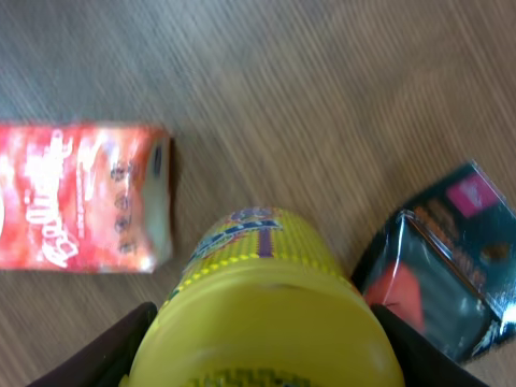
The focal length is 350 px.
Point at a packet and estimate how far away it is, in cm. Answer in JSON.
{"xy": [56, 197], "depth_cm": 11.1}
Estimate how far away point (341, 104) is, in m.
0.141
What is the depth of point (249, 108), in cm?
14.1
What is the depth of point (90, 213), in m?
0.112
